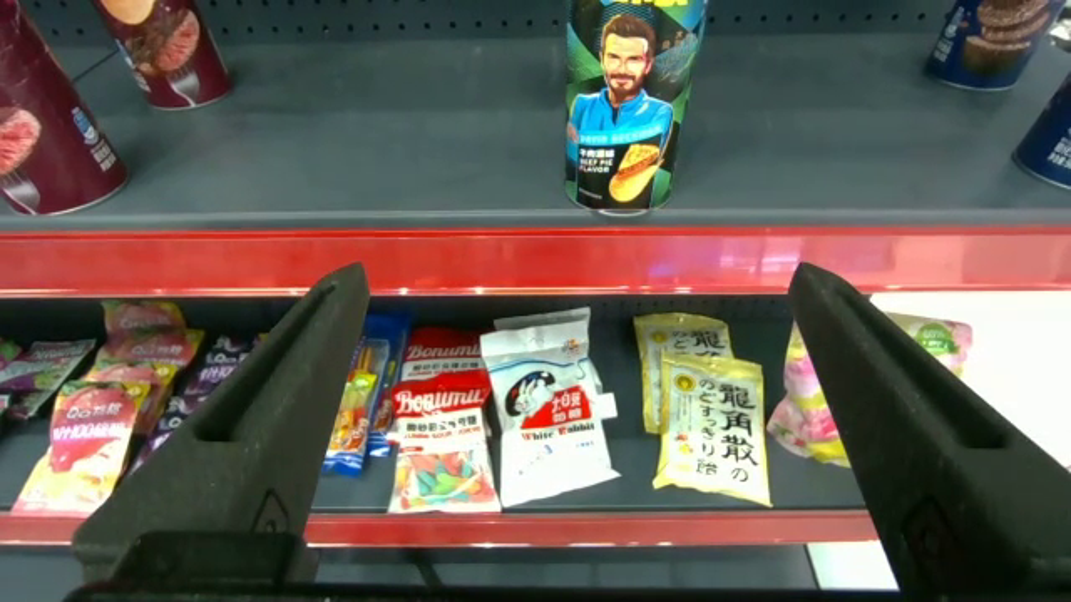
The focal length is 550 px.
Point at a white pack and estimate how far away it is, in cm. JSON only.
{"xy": [556, 454], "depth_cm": 65.8}
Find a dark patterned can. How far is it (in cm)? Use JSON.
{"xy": [158, 27], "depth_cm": 40.1}
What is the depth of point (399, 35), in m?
0.536
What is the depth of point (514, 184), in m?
0.350
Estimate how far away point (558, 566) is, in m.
0.966
